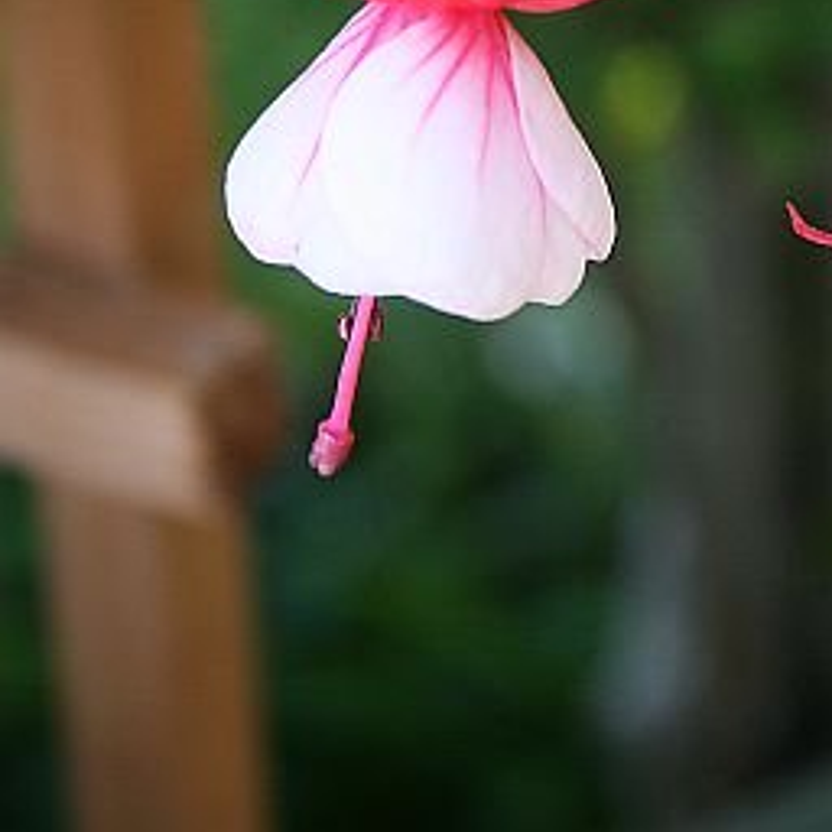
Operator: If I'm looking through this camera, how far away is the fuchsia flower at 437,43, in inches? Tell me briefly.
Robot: The fuchsia flower at 437,43 appears at a camera distance of 14 inches.
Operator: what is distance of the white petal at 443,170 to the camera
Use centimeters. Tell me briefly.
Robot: Looking through the camera, the white petal at 443,170 is about 35 centimeters away.
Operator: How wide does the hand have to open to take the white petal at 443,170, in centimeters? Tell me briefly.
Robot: The white petal at 443,170 is roughly 2 centimeters across.
